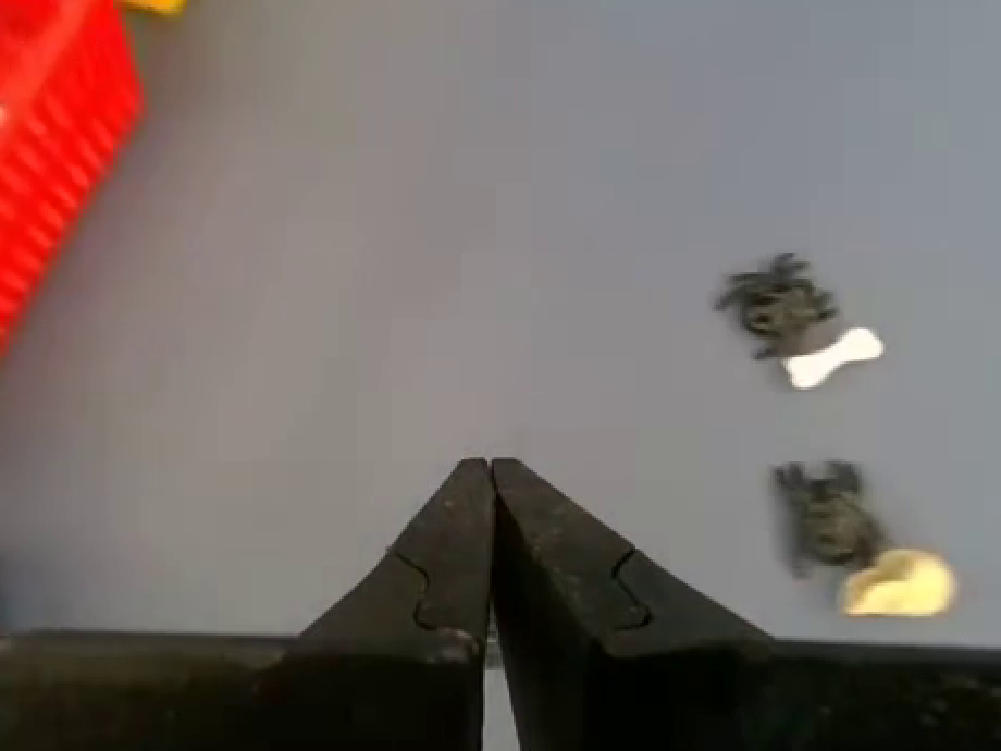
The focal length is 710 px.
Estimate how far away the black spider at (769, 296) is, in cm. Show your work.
Actual size: about 2.3 cm
Edges: (750, 272), (801, 337)
Apparent size = sqrt((801 - 750)^2 + (337 - 272)^2) = 83 px
Depth = focal length * actual size / apparent size = 710 * 2.3 / 83 = 19.7 cm
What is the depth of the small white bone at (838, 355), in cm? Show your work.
Actual size: about 2.6 cm
Edges: (791, 377), (876, 338)
Apparent size = sqrt((876 - 791)^2 + (377 - 338)^2) = 94 px
Depth = focal length * actual size / apparent size = 710 * 2.6 / 94 = 19.6 cm
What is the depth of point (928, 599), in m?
0.173
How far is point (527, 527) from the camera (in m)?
0.079
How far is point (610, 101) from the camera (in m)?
0.215
